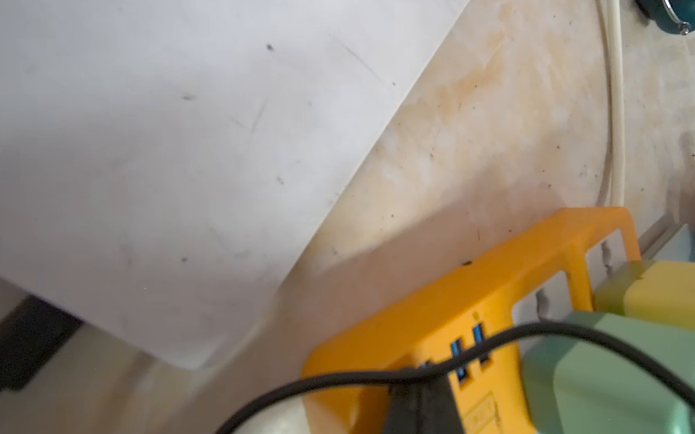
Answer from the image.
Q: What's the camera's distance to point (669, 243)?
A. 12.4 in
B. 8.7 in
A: B. 8.7 in
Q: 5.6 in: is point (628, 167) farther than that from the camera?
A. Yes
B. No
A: A. Yes
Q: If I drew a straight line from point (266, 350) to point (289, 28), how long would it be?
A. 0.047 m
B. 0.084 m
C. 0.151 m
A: B. 0.084 m
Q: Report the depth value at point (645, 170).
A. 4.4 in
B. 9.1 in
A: B. 9.1 in
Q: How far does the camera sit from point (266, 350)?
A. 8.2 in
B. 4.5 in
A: B. 4.5 in
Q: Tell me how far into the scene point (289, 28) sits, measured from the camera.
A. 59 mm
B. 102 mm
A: B. 102 mm
